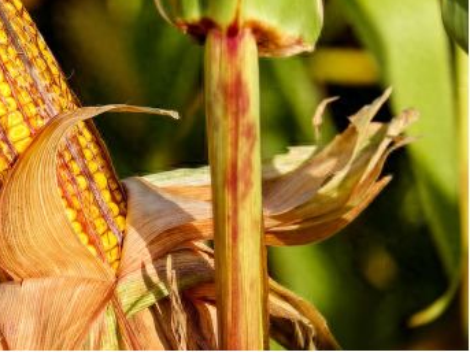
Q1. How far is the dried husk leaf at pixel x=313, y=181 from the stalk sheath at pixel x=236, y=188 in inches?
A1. My estimate is 2.8in.

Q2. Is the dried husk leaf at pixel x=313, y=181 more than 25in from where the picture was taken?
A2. No.

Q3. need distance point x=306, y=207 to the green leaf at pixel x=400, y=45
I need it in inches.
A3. roughly 9.2in

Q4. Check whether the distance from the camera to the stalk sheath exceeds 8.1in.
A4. Yes.

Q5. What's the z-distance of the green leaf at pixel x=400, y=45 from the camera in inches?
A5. That's 27.4in.

